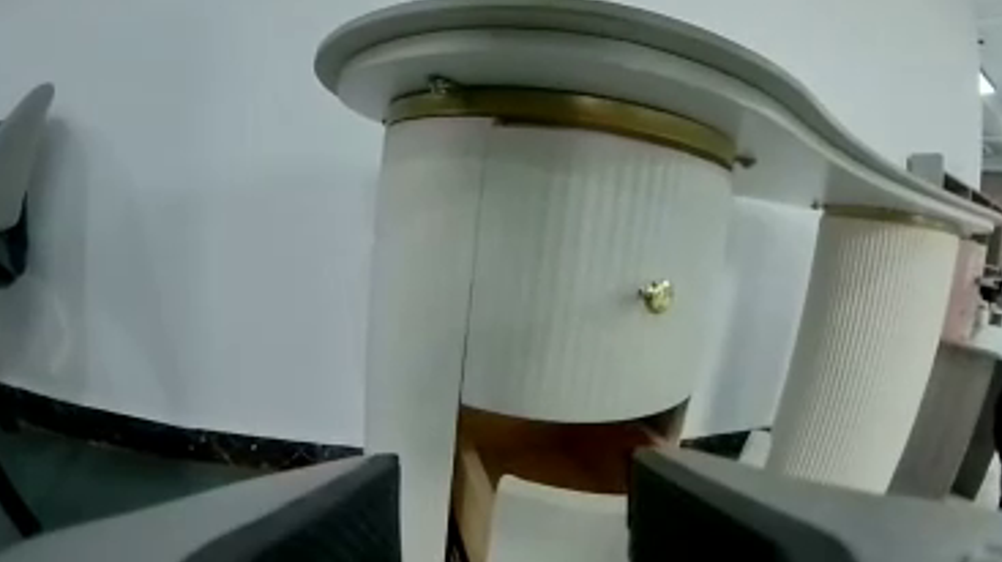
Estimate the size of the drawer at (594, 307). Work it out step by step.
Physical size ≈ 21.2 cm
Edges: (583, 421), (612, 138)
Size in the image = √((612 − 583)² + (421 − 138)²) = 284 px
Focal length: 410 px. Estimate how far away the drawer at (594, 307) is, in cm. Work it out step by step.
Depth = focal length × physical size / size in the image = 410 × 21.2 / 284 = 30.6 cm
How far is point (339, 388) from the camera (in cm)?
78.4
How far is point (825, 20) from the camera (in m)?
0.936
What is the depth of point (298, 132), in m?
0.703
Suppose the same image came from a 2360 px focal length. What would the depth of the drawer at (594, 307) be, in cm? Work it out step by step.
Depth = focal length × physical size / size in the image = 2360 × 21.2 / 284 = 176.2 cm
